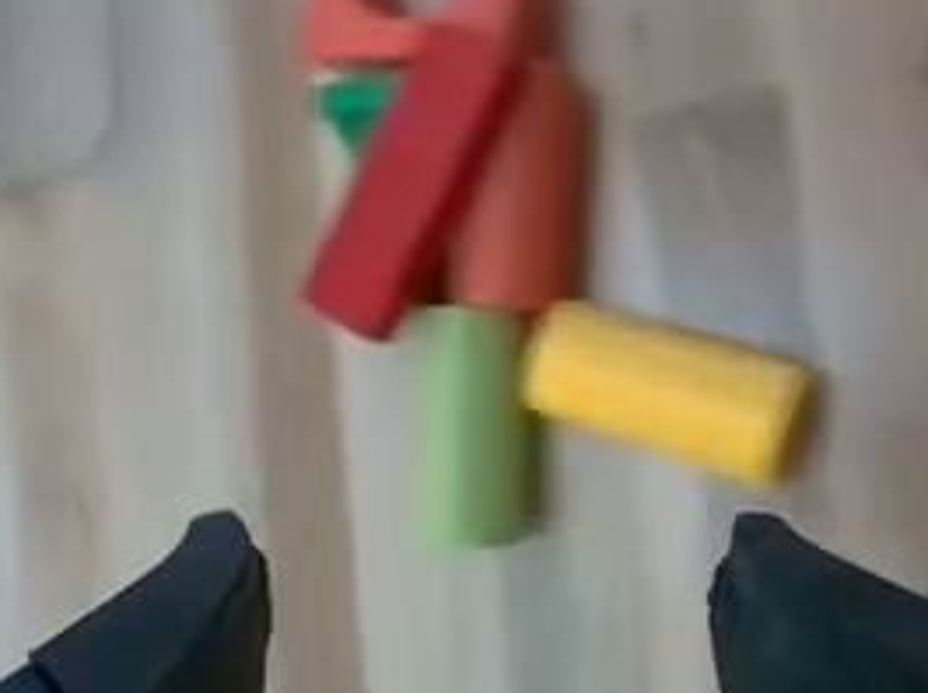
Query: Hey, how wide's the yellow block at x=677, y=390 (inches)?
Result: 1.1 inches wide.
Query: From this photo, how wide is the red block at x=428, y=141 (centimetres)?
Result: I'd say 2.7 centimetres.
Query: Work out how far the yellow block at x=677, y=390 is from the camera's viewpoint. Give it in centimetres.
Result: Looks like 25.7 centimetres.
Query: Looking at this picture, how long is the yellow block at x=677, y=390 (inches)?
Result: About 2.6 inches.
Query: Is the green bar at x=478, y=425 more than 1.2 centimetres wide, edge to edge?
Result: Yes.
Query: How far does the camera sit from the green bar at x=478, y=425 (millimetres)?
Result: It's about 281 millimetres away.
